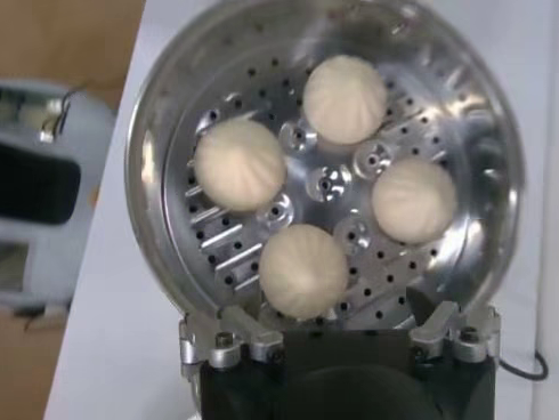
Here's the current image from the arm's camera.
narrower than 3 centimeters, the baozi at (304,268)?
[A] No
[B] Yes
A

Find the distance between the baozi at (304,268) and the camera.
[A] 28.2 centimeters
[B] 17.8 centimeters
A

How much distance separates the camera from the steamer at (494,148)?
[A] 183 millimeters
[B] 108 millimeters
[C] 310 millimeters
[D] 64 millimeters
C

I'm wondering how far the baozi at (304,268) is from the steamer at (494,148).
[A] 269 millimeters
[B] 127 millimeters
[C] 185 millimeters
C

